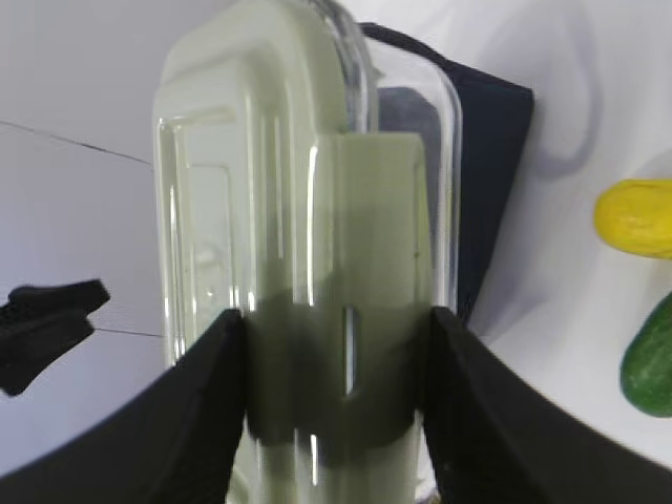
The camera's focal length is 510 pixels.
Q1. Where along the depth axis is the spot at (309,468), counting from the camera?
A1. ~10.7 centimetres

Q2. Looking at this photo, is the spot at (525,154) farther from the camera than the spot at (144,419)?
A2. Yes

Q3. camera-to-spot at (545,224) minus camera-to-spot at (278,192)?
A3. ~28.2 centimetres

